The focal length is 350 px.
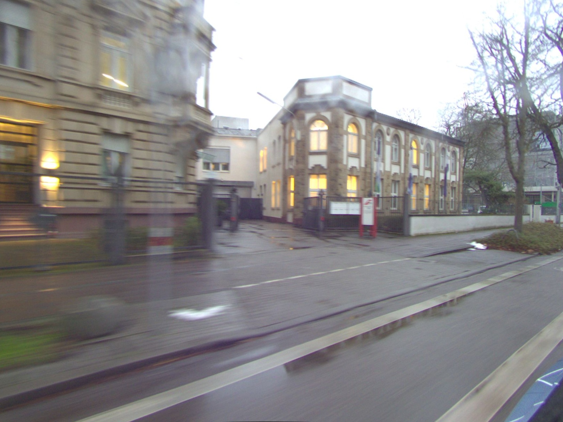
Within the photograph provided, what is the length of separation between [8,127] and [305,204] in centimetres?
1501

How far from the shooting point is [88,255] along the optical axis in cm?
774

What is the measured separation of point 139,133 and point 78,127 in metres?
2.20

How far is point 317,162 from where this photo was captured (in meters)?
23.1

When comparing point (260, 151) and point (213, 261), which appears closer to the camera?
point (213, 261)

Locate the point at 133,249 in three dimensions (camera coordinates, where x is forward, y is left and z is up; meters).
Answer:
(8.27, 3.55, -0.89)

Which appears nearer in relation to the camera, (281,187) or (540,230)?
(540,230)

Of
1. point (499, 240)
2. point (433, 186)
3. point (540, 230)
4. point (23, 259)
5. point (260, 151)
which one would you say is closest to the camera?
point (23, 259)

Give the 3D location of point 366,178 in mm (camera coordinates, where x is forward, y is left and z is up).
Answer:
(24756, -5978, 2209)

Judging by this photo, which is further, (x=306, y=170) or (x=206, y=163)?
(x=206, y=163)

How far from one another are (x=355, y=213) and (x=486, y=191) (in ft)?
92.2

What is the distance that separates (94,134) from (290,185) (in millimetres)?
15379

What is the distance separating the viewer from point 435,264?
9938mm

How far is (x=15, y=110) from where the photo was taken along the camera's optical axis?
1123 cm

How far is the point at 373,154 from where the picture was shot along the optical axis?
2528cm

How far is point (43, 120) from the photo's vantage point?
1180 cm

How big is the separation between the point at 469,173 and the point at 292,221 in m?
25.7

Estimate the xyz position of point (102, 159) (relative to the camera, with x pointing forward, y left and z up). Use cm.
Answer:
(1369, 714, 198)

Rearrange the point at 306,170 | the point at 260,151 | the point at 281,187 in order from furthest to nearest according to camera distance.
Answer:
the point at 260,151, the point at 281,187, the point at 306,170

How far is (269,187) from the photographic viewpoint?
106 ft

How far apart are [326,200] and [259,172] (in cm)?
1962

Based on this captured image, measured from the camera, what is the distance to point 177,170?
1596 cm

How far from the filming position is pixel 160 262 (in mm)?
8345
